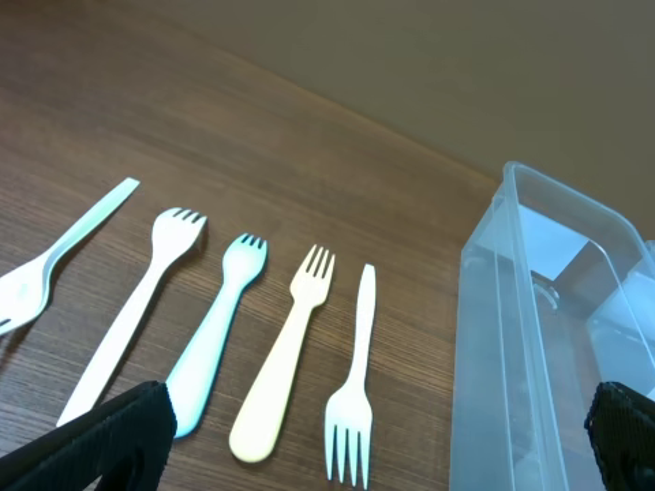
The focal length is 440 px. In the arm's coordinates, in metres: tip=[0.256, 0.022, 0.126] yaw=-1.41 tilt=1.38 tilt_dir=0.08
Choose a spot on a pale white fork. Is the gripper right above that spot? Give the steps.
Pale white fork: at (10, 304)
Going straight down, the gripper lands: below the picture
Error right in the picture ≈ -0.139 m
Error up in the picture ≈ 0.096 m
Picture right, in the arm's axes = (cos(yaw), sin(yaw)) = (cos(-1.41), sin(-1.41)) = (0.160, -0.987)
Picture up, in the arm's axes = (-sin(yaw), cos(yaw)) = (0.987, 0.160)
Move = error right * picture right + error up * picture up = -0.139 * (0.160, -0.987) + 0.096 * (0.987, 0.160) = (0.073, 0.153) m
New position = tip + move = (0.256, 0.022) + (0.073, 0.153) = (0.329, 0.175) m
Length of the move = sqrt(0.073^2 + 0.153^2) = 0.170 m
Lined up (within 0.02 m)? 0.170 >= 0.02, so no
